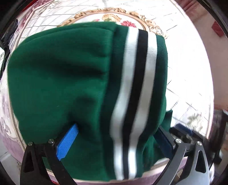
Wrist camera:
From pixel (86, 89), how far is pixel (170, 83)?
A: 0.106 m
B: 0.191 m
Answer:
B
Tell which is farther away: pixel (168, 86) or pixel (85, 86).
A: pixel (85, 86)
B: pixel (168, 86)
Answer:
B
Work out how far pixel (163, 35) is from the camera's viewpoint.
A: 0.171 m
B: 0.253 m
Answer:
A
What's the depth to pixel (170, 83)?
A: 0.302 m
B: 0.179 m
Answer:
B
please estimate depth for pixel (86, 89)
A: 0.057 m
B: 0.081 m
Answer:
B
